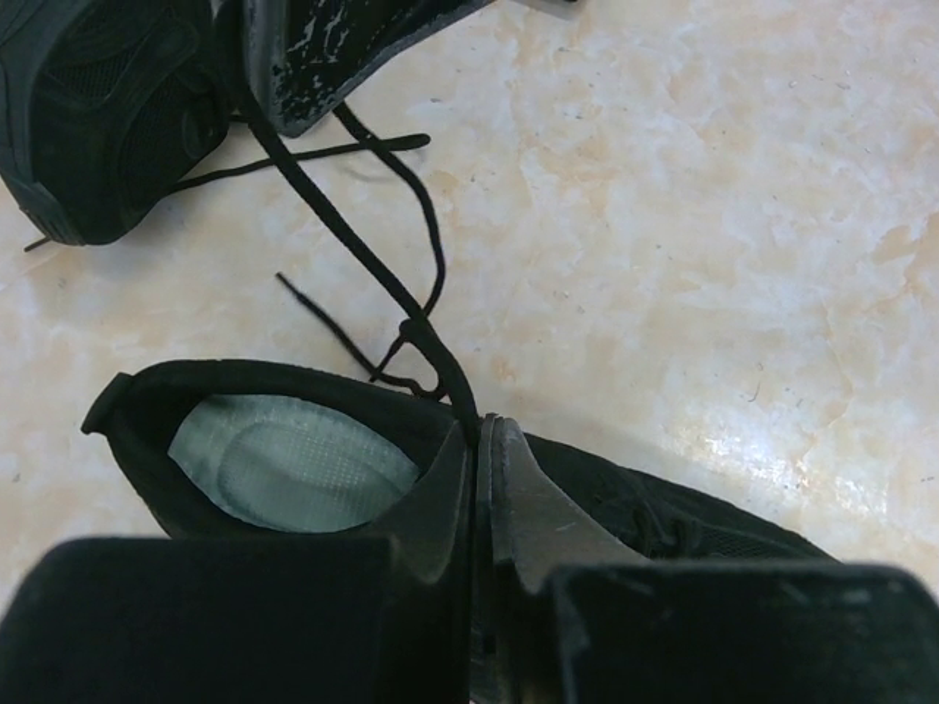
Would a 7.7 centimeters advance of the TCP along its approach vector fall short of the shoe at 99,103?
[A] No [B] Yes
B
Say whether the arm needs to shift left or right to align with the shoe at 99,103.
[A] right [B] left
B
